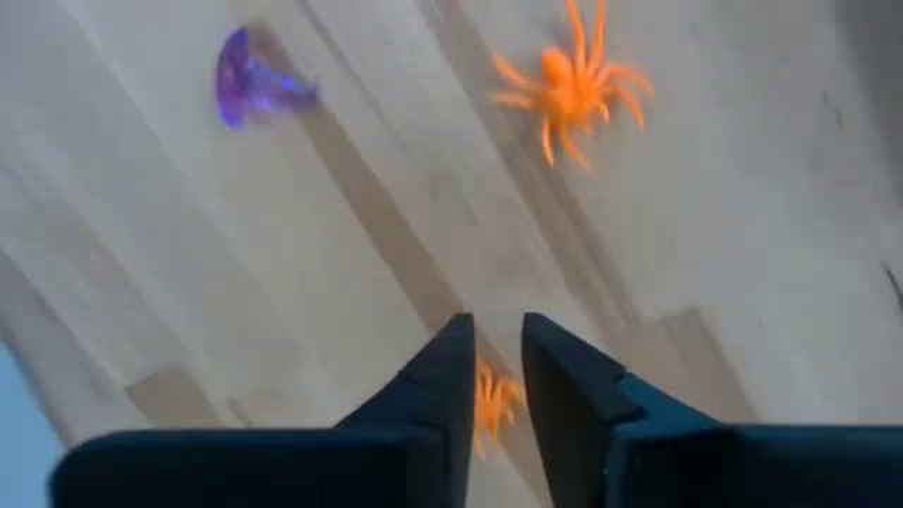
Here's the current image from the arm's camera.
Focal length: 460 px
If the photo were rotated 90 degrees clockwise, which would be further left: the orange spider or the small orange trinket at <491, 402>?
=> The small orange trinket.
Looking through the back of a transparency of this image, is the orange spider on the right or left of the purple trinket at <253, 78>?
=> Left.
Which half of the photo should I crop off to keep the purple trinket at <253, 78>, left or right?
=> Right.
